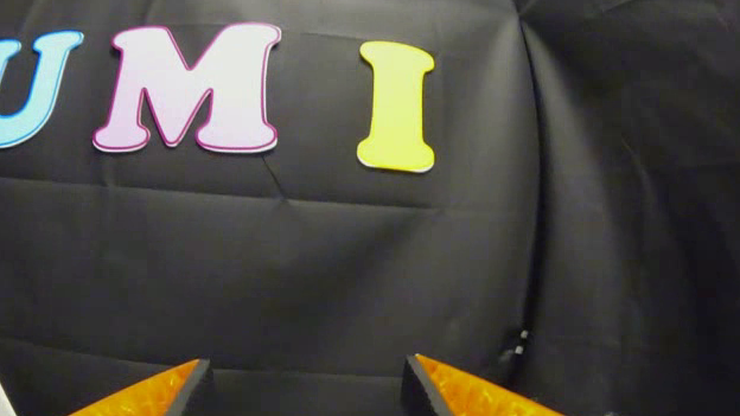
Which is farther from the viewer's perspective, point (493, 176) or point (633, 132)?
point (493, 176)

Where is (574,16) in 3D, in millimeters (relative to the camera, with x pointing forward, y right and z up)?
(773, 544, 546)

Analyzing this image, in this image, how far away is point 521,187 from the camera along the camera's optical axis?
2.840ft

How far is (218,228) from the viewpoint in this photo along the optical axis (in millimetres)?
680

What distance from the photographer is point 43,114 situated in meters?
0.609

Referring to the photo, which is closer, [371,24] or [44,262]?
[44,262]

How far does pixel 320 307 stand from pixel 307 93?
0.494 metres

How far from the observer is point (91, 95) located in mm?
648

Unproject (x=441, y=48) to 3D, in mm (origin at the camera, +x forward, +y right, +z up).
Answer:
(876, 190, 448)

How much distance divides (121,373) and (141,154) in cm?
52.1

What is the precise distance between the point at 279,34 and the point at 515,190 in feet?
2.192

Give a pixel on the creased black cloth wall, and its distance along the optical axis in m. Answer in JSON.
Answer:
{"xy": [300, 276], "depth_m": 0.708}

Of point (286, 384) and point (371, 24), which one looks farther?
point (371, 24)

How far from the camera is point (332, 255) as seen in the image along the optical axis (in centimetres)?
72.6

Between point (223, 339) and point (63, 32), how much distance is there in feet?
3.059

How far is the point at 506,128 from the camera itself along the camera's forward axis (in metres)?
0.876

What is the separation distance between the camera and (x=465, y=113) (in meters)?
0.857

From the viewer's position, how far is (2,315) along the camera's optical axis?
0.535m
